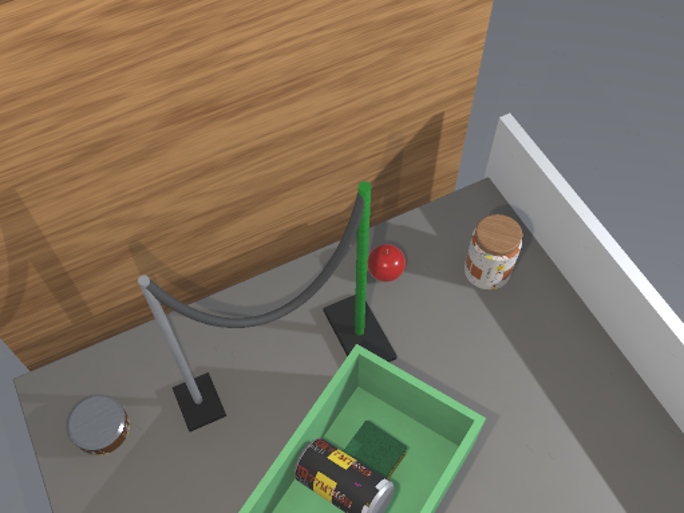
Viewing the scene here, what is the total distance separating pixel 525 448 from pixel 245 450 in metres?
0.406

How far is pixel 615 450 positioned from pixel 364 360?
385mm

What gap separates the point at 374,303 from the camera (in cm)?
122.7

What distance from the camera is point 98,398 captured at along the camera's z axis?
1.103m

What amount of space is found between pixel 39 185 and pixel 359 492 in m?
0.594

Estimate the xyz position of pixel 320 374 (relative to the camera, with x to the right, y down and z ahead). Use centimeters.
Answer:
(-3.3, 18.1, 116.1)

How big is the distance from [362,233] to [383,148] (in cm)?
42.7

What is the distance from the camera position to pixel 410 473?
3.530 ft

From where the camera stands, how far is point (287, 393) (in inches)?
45.06

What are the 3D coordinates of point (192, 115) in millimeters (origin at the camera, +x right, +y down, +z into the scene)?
(-209, -196, 1059)

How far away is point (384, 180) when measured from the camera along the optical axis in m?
1.416

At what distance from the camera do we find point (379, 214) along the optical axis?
150.5cm

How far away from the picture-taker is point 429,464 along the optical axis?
1.083 meters

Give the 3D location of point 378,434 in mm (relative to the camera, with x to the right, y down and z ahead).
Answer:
(52, 253, 1073)

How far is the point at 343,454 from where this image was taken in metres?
0.999

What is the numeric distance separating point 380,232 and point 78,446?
59.6 centimetres

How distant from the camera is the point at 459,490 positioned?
106.6cm
